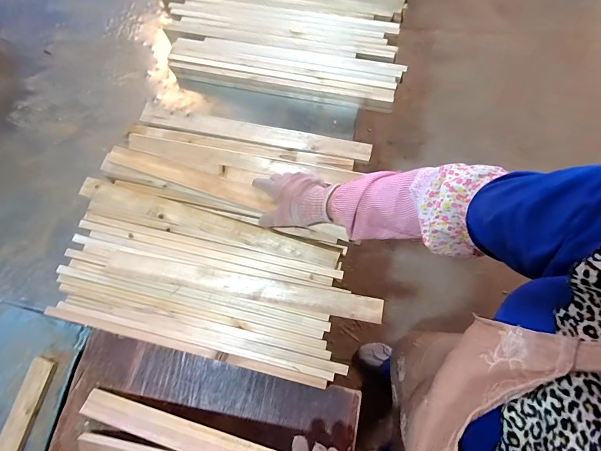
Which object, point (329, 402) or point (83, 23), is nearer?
point (329, 402)

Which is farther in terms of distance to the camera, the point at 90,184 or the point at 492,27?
the point at 492,27

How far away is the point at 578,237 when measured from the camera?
0.757ft

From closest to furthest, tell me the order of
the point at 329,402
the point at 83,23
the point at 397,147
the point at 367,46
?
the point at 329,402, the point at 367,46, the point at 83,23, the point at 397,147

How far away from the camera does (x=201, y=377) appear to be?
23.84 inches

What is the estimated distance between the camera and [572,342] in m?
0.21

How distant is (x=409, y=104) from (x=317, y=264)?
1.21 metres

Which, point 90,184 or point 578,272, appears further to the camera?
point 90,184

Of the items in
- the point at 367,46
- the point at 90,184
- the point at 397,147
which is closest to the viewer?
the point at 90,184

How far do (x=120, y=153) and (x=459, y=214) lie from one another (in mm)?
602

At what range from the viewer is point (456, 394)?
29.8cm

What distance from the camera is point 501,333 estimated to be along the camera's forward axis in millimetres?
281

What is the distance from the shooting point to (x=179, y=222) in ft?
2.10

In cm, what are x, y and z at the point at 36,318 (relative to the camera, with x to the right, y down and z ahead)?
(-47.8, 16.9, 63.0)

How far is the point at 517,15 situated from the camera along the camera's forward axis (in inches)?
63.59

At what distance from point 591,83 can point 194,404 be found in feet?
6.58

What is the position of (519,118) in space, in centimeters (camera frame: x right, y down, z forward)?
(103.1, -50.4, 163.5)

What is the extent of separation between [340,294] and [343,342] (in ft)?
2.33

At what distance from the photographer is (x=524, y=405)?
23.2 centimetres

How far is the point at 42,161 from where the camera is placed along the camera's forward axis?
28.79 inches

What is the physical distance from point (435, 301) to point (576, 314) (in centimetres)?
110.9

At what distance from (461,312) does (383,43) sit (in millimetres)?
939

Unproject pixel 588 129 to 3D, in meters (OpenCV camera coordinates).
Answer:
(1.308, -0.434, 1.580)
